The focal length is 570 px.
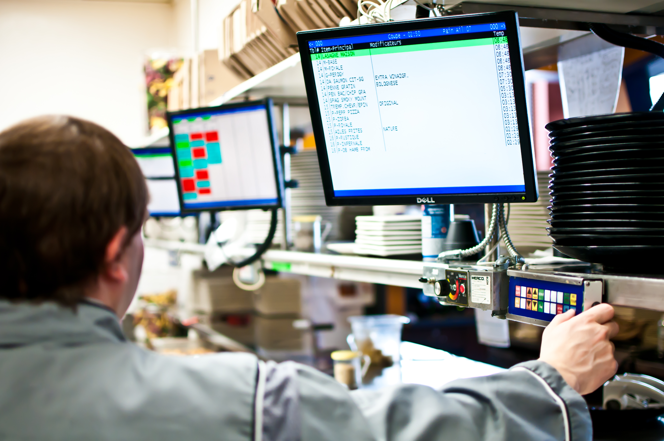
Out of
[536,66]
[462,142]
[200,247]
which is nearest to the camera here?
[462,142]

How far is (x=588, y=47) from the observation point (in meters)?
1.52

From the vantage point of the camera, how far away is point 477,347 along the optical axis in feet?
15.3

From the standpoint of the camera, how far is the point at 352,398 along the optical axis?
793mm

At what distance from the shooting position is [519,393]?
0.83 metres

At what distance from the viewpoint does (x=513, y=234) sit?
59.7 inches

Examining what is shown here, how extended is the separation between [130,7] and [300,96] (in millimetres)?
4067

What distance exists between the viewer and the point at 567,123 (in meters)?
1.00

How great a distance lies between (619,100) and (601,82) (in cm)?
200

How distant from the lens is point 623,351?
6.50 ft

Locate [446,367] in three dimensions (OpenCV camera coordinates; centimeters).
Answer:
(41, 53, 204)

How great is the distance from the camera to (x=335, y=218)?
248 cm

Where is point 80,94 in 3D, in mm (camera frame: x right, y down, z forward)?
(-2422, -1209, 5469)

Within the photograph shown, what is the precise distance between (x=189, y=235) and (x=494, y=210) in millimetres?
2676

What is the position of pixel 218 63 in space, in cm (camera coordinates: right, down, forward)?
(-61, -84, 304)

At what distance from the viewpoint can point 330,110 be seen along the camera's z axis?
138 centimetres

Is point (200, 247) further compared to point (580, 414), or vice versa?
point (200, 247)

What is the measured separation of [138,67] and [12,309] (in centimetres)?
541

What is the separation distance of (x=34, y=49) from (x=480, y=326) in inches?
205

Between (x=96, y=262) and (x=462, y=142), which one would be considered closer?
(x=96, y=262)

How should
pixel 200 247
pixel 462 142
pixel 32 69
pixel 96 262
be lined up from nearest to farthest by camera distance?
pixel 96 262 → pixel 462 142 → pixel 200 247 → pixel 32 69

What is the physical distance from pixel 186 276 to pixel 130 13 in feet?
9.23

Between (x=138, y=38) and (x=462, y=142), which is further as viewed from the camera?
(x=138, y=38)
